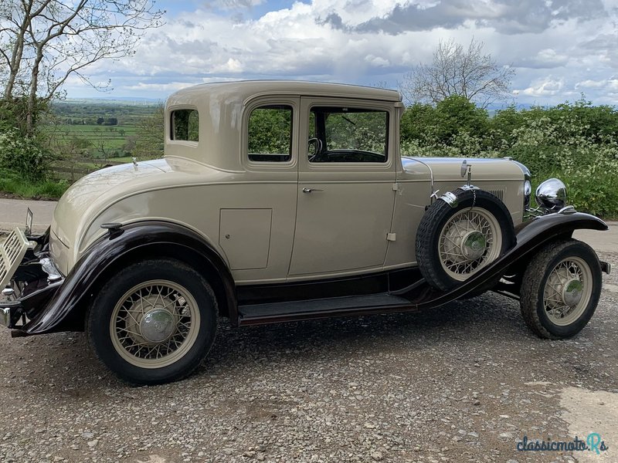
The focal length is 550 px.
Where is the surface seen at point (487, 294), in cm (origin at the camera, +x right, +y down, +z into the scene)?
(190, 67, 582)

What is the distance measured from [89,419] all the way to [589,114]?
13.2 m

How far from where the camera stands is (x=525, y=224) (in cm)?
456

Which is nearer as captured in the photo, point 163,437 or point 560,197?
point 163,437

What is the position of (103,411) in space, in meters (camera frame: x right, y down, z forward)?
(-1.20, 1.06, 3.20)

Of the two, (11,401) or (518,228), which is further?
(518,228)

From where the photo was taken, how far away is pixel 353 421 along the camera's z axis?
124 inches

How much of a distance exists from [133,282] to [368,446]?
1.68 metres

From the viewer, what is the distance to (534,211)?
5031 millimetres

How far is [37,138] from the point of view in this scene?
1078cm

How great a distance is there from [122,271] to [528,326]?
323 cm

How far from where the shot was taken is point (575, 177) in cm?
1027

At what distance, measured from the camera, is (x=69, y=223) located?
3.71 metres

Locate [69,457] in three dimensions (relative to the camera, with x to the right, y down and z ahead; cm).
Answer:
(-120, 114, 274)

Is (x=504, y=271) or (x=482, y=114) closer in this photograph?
(x=504, y=271)

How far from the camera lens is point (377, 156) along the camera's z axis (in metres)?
4.22

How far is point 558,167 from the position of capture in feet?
36.5

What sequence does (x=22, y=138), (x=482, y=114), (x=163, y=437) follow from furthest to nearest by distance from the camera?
(x=482, y=114), (x=22, y=138), (x=163, y=437)

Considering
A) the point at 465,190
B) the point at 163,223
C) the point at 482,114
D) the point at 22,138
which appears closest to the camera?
the point at 163,223

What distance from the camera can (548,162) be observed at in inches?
440

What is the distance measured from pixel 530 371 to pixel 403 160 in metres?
1.97

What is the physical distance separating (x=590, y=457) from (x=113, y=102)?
10.3 metres

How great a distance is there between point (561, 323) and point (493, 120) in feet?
33.1
